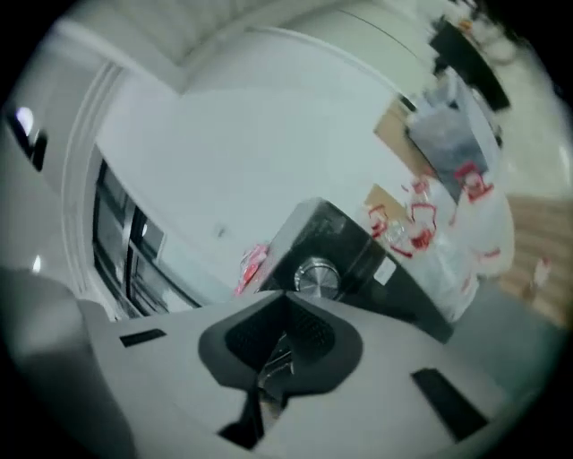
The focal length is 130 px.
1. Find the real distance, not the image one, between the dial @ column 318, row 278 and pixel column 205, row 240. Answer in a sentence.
The straight-line distance between the dial @ column 318, row 278 and pixel column 205, row 240 is 1120 mm.
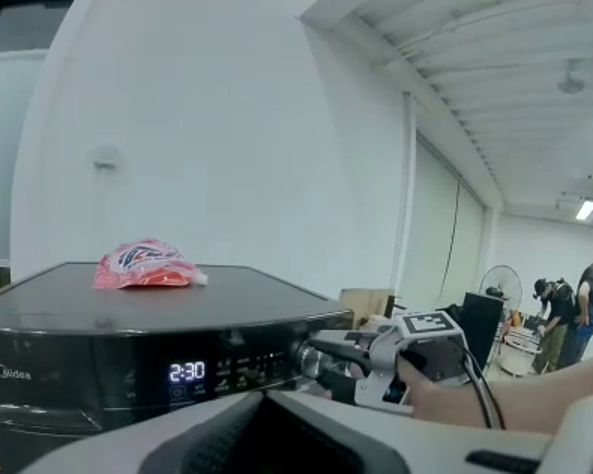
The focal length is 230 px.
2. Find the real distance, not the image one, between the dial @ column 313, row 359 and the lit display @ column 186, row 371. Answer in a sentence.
The straight-line distance between the dial @ column 313, row 359 and the lit display @ column 186, row 371 is 171 mm.
